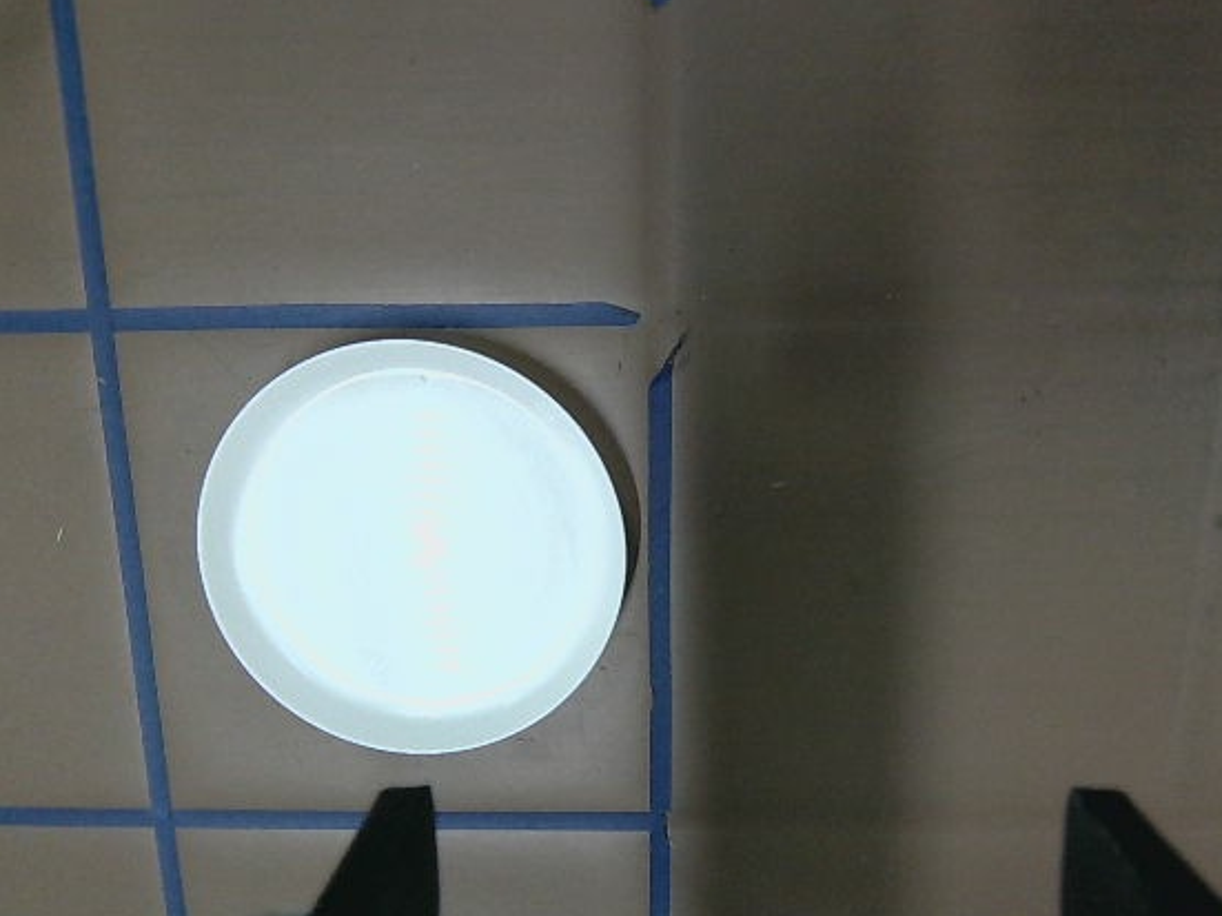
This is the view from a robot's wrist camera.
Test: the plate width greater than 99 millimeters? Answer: Yes
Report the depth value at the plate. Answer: 450 millimeters
